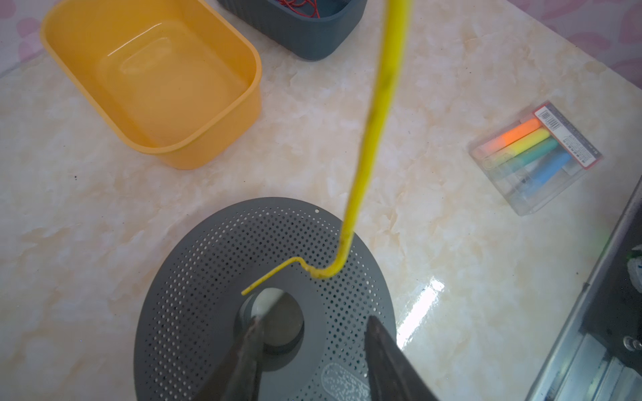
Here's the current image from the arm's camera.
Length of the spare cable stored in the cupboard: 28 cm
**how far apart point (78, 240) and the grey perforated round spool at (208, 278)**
About 19.2cm, straight-line.

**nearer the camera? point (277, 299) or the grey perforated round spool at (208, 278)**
That would be the grey perforated round spool at (208, 278).

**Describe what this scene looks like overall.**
A round grey perforated object sits on a light marbled surface, with a bent yellow strand in front of it. A yellow tub and a dark container are near the top, and a clear case with colourful sticks inside is to the right. Dark gripper fingers show at the bottom edge.

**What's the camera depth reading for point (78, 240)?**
Point (78, 240) sits about 25.2cm away.

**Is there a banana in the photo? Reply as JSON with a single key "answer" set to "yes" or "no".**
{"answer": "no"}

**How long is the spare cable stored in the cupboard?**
The spare cable is 28 cm long.

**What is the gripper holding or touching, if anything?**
The gripper doesn't appear to be holding anything between its fingers.

